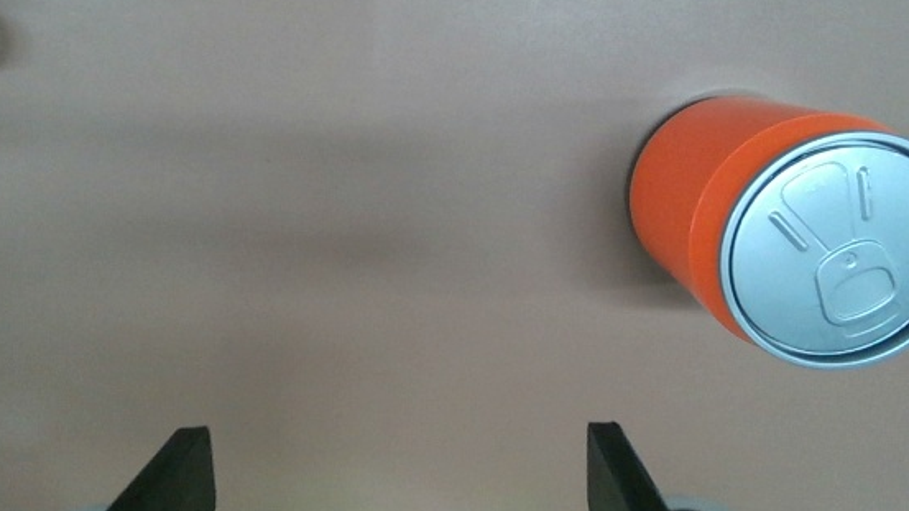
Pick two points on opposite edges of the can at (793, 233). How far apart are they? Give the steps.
Actual span ~ 16.5 cm
Endpoints: (739, 336), (855, 117)
Apparent span = sqrt((855 - 739)**2 + (336 - 117)**2) = 248 px
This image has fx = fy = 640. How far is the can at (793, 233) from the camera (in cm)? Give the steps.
Distance = focal length * actual span / apparent span = 640 * 16.5 / 248 = 42.6 cm
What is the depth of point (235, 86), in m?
0.61
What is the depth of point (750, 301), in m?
0.43
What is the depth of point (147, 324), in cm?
66.8
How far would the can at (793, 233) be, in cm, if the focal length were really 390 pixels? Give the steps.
Distance = focal length * actual span / apparent span = 390 * 16.5 / 248 = 25.9 cm
